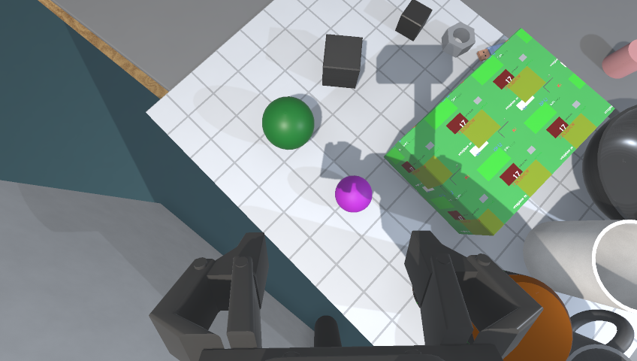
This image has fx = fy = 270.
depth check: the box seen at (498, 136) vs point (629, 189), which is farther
Looks like point (629, 189).

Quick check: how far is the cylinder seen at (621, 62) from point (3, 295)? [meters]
Roughly 0.824 meters.

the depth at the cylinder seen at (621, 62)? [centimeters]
Looks like 32.1 centimeters.

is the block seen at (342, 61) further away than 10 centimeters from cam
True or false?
True

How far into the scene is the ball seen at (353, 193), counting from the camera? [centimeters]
Its depth is about 27.1 centimeters.

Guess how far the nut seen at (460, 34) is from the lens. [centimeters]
It's roughly 33.8 centimeters from the lens.

